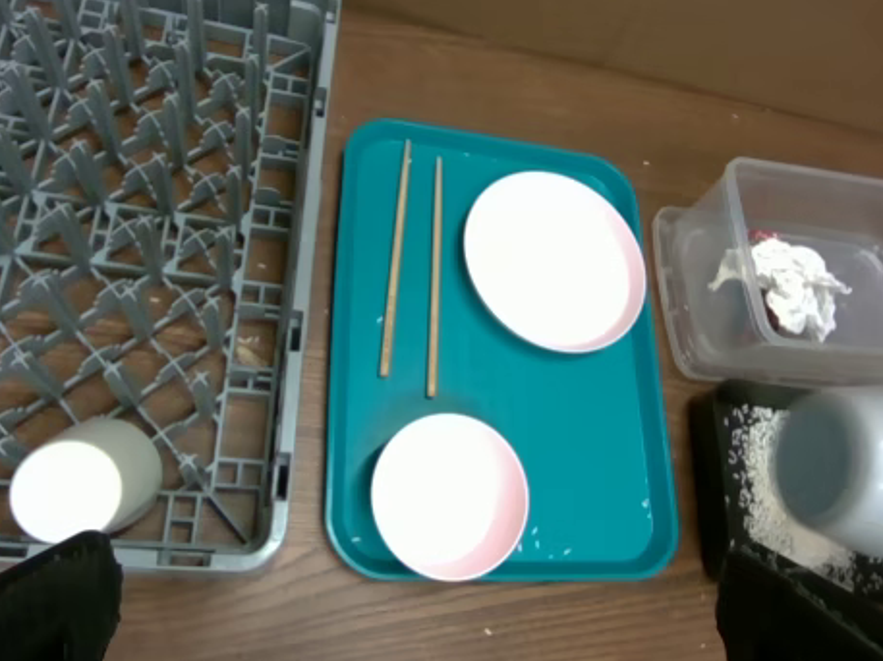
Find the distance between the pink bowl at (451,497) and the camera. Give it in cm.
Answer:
48.0 centimeters
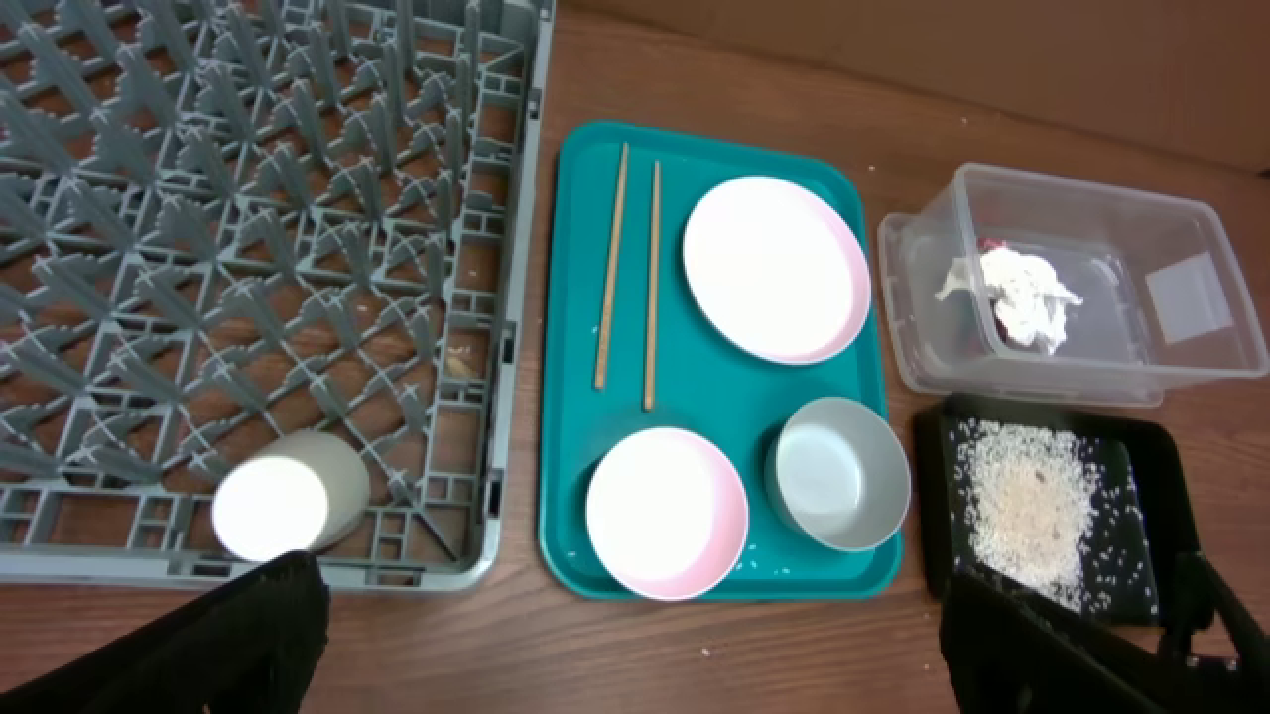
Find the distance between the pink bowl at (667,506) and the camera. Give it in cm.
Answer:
47.9 centimeters
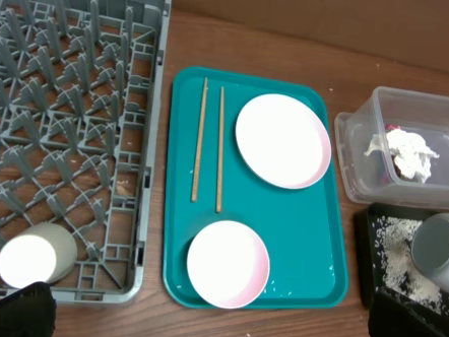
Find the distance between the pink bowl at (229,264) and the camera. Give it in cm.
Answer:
48.1 centimeters
